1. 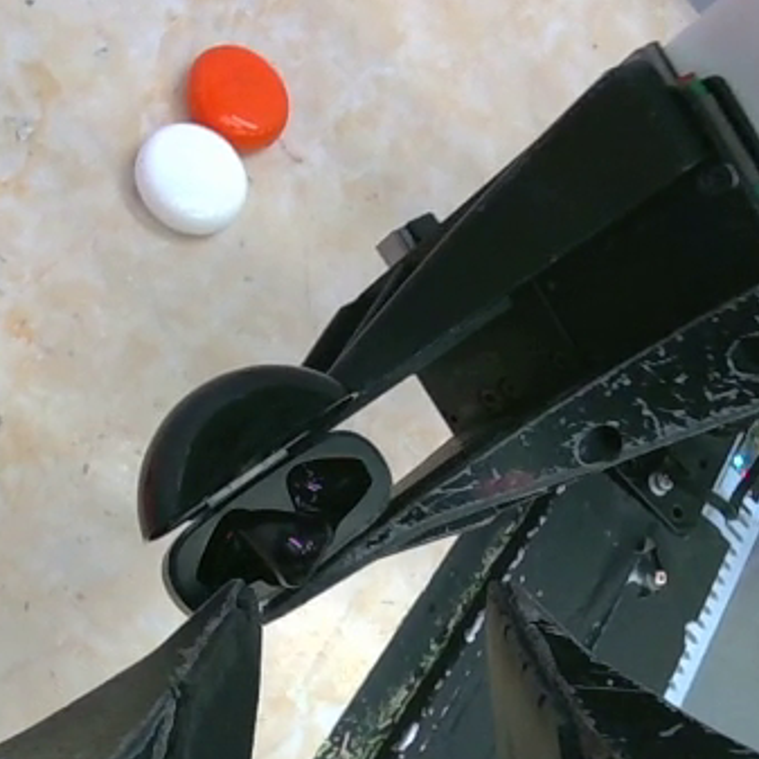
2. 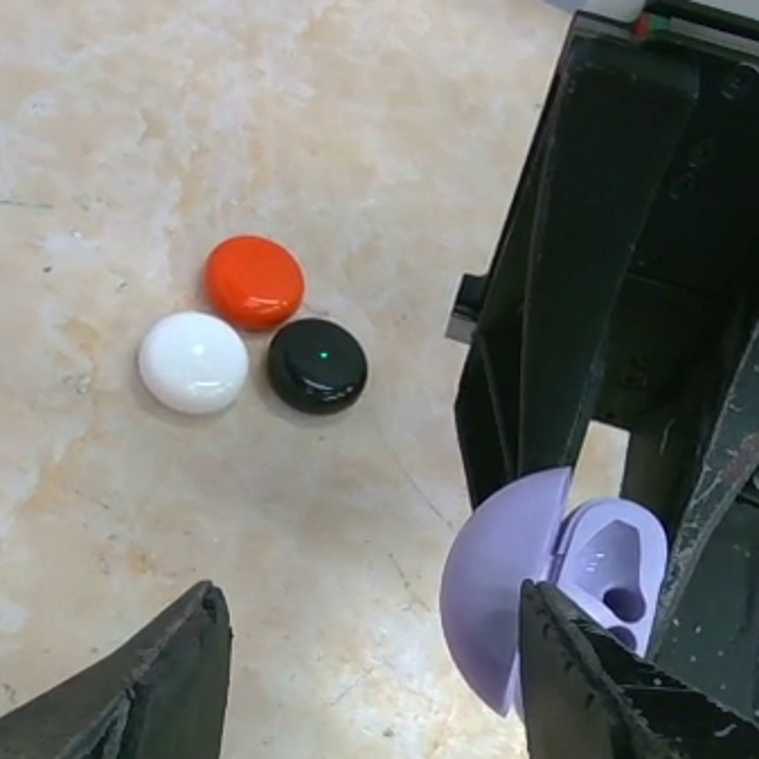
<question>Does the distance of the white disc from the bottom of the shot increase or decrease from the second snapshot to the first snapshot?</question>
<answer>increase</answer>
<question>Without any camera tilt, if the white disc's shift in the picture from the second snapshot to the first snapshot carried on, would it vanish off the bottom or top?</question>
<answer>top</answer>
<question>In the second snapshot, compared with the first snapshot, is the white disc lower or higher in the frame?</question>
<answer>lower</answer>
